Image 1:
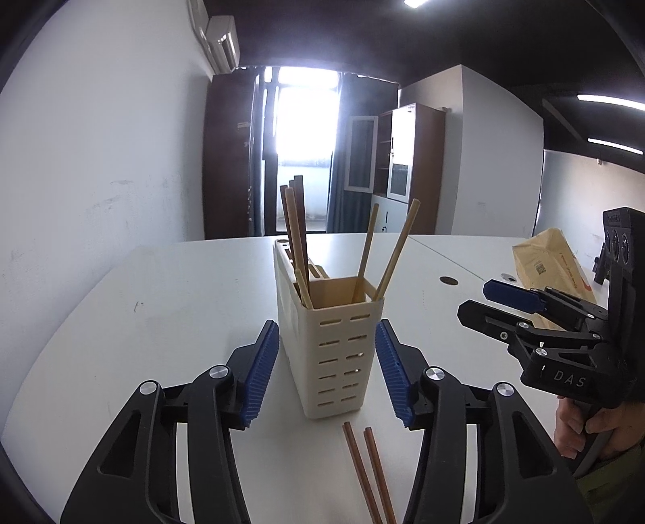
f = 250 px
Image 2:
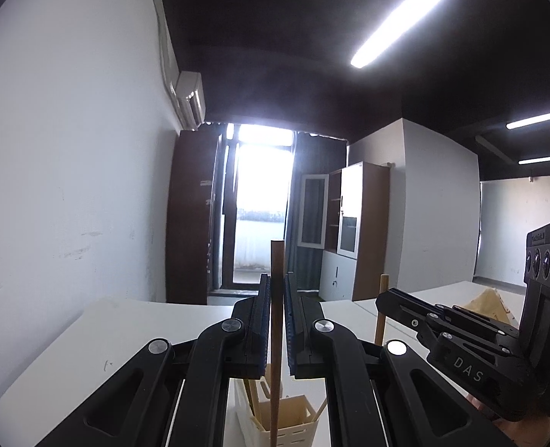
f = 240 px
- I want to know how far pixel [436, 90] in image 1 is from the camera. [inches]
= 76
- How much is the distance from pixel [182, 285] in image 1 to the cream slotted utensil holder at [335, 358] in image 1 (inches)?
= 18
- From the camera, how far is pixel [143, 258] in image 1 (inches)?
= 26
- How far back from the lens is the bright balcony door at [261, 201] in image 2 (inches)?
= 129
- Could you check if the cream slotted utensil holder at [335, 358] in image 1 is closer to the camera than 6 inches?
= no
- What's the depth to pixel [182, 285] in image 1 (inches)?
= 20
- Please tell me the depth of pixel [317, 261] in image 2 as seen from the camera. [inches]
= 123
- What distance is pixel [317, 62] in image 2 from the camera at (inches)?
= 76
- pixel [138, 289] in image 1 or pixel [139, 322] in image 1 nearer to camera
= pixel [139, 322] in image 1
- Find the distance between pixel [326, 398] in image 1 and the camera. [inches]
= 9
